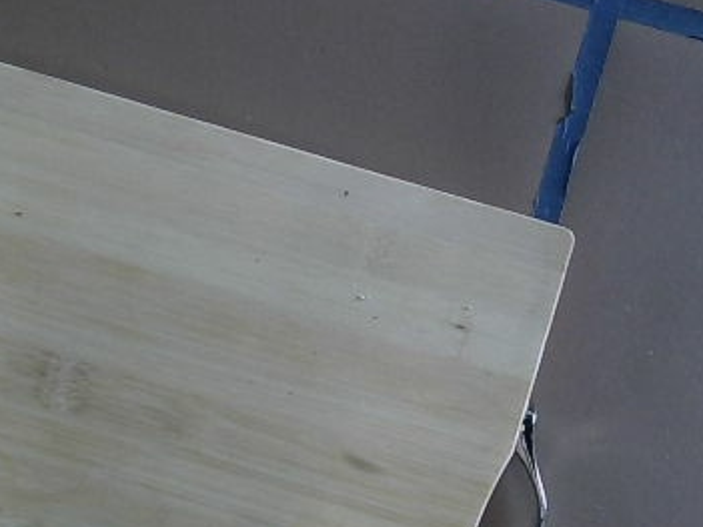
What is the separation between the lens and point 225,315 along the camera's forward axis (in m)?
0.32

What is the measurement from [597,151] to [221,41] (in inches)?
5.62

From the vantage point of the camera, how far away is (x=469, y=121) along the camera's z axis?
0.34m

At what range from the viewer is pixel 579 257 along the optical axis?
0.33m

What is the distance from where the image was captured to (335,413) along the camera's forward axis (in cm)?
31.8

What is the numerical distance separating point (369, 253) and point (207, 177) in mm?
63

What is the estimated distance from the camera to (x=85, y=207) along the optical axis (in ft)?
1.08

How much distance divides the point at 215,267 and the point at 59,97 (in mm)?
82

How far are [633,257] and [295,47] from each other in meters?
0.14

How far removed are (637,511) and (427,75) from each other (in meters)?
0.18

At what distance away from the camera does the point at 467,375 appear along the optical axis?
1.045 ft

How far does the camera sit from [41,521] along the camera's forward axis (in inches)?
12.54

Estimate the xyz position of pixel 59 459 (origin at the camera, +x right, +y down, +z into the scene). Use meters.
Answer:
(-0.100, 0.068, 0.320)

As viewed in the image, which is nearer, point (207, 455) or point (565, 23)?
point (207, 455)

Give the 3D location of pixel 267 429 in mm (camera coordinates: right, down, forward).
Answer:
(-29, 58, 319)

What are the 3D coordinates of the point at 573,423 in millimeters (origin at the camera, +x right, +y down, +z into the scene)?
(81, 58, 330)

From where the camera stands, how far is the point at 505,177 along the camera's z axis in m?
0.34

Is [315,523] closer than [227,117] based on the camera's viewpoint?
Yes

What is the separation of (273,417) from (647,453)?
13.6 centimetres

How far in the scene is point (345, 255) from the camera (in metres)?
0.32

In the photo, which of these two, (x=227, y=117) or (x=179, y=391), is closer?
(x=179, y=391)
